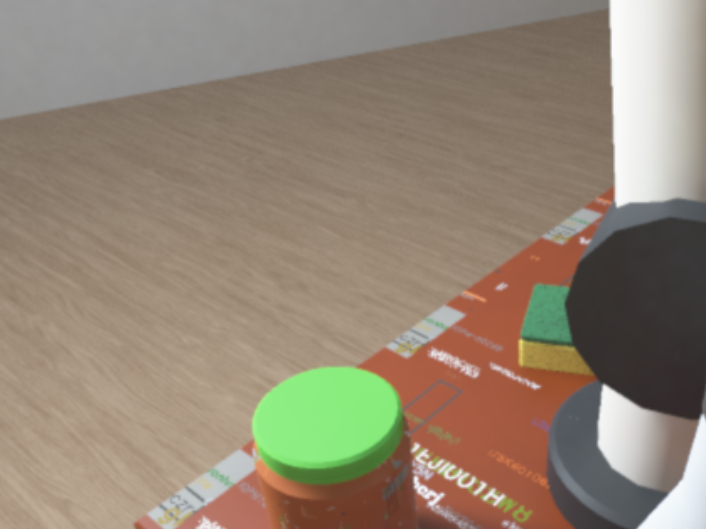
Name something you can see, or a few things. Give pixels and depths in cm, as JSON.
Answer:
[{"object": "jar", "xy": [337, 482], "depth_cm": 36.6}]

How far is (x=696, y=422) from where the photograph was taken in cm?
38.2

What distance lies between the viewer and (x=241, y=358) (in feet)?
6.308

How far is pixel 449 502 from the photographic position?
0.469 metres

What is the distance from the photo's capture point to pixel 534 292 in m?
0.603

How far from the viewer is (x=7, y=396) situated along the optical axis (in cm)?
189.0

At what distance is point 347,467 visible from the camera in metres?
0.362

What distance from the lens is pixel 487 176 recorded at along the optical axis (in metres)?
2.655
